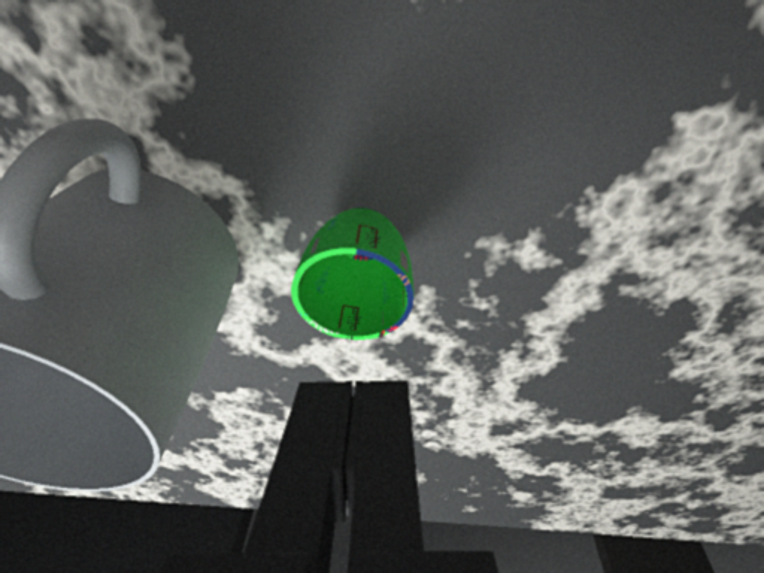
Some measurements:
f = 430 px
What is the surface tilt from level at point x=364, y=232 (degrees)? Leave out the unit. 85
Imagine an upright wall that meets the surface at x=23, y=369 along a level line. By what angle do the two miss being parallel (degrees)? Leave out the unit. 1
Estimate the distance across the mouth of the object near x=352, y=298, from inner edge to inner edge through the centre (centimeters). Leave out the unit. 4.1
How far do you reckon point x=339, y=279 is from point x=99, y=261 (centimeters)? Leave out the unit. 8.9
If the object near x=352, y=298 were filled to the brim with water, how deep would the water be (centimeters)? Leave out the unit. 4.0
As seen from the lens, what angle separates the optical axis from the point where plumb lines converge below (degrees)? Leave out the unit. 41
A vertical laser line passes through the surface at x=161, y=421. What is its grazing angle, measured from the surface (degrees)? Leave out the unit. 0
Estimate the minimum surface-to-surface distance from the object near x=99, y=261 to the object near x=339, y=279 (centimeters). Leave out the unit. 3.4
